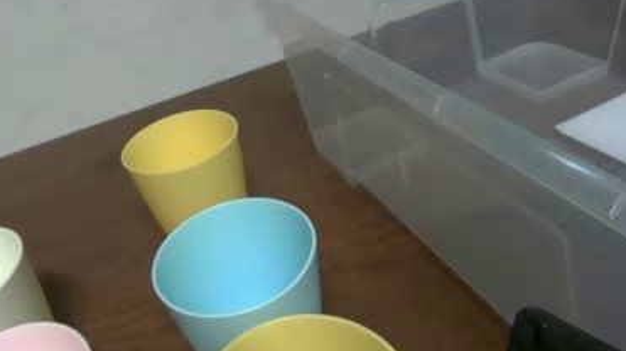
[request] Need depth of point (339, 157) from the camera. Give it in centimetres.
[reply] approximately 40.6 cm
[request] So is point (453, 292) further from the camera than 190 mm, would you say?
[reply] yes
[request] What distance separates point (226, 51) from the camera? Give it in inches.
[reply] approximately 25.3 in
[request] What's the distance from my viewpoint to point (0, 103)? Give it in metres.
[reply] approximately 0.577 m
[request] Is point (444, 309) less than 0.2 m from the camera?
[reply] no
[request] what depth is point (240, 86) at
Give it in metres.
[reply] approximately 0.630 m
